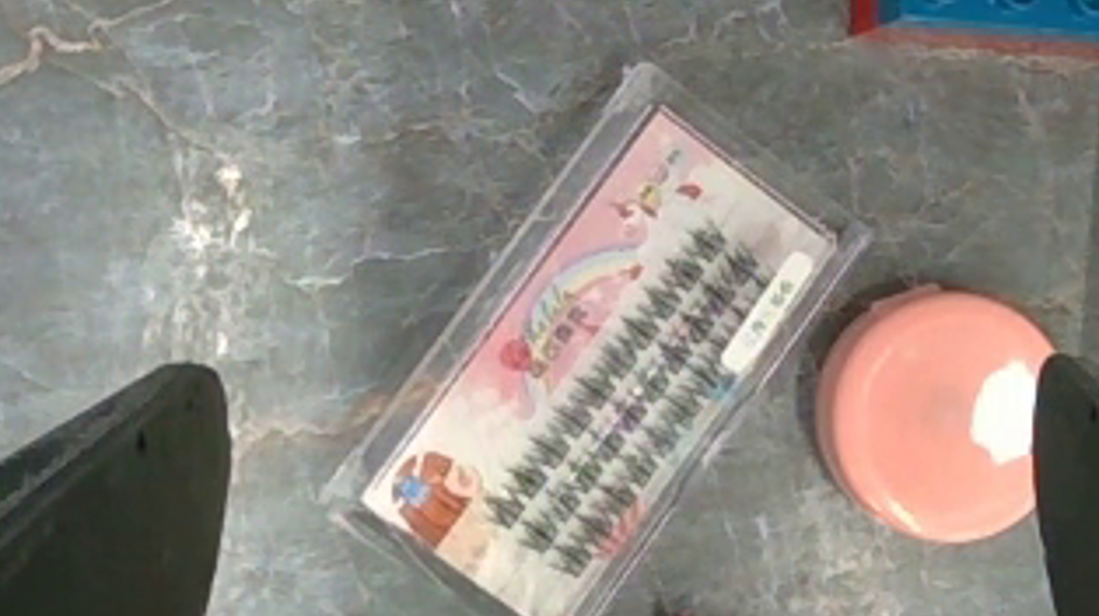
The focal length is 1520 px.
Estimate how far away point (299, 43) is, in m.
0.33
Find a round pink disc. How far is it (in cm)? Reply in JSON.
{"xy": [932, 362], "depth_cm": 32.7}
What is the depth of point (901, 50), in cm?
34.4
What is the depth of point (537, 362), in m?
0.33
